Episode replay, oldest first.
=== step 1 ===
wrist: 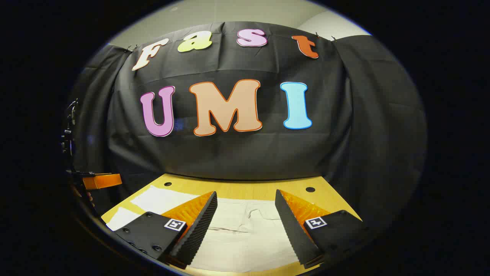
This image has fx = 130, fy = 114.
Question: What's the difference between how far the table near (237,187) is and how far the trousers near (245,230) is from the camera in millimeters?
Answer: roughly 272 millimeters

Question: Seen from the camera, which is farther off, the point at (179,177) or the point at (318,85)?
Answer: the point at (179,177)

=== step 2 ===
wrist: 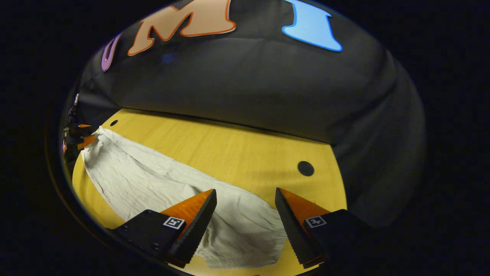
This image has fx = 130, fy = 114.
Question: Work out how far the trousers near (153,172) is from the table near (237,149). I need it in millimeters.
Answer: roughly 225 millimeters

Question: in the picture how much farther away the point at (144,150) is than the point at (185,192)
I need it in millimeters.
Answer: roughly 68 millimeters

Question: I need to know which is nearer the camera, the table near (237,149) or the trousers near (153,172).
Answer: the trousers

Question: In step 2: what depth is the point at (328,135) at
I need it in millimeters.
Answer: roughly 333 millimeters

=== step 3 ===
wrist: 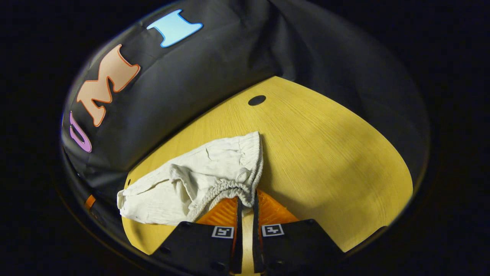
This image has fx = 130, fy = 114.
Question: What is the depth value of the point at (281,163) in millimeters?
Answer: roughly 177 millimeters

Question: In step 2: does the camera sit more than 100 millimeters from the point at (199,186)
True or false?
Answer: true

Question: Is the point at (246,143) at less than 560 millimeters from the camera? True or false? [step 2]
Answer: true

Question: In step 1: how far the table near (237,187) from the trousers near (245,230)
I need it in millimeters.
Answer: roughly 286 millimeters

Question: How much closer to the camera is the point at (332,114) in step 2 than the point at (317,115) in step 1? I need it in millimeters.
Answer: 243 millimeters

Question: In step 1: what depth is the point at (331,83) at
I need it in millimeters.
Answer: roughly 464 millimeters

